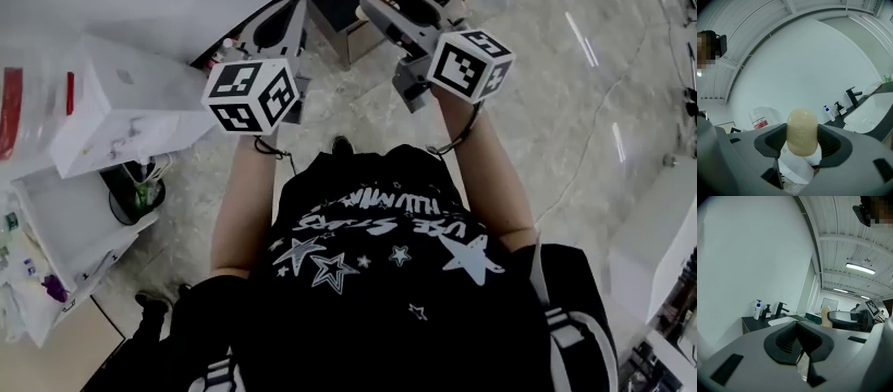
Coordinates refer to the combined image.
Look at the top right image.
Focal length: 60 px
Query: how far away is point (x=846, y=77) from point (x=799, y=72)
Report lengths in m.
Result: Looks like 0.531 m.
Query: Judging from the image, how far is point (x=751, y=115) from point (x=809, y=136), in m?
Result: They're about 0.725 m apart.
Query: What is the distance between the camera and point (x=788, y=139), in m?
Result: Estimated at 0.104 m.
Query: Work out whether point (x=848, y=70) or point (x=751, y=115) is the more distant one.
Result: point (x=751, y=115)
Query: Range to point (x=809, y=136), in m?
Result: That's 0.095 m.
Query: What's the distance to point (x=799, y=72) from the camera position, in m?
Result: 0.645 m, roughly.
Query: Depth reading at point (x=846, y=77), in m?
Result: Somewhere near 0.447 m.
